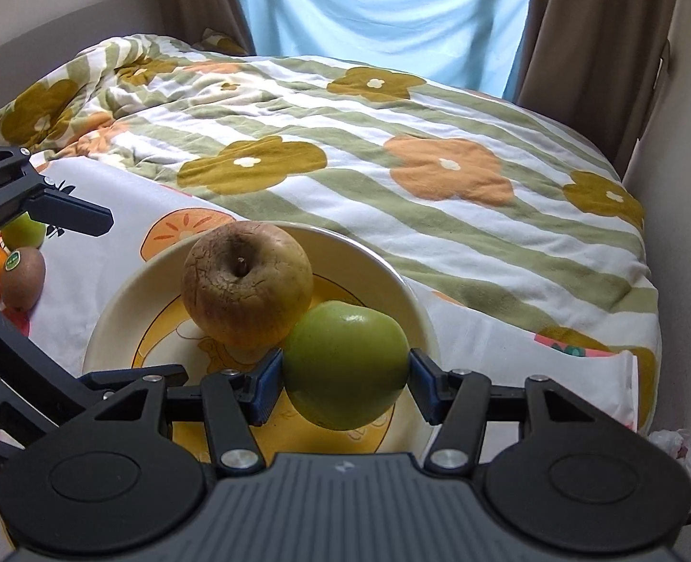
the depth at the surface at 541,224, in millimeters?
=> ~590 millimeters
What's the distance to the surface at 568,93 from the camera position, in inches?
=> ~36.5 inches
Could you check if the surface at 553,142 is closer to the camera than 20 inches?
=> no
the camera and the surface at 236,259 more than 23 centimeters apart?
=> no
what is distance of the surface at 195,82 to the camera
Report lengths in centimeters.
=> ~94.4 centimeters
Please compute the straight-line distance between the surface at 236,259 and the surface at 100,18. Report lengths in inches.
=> ~64.1 inches
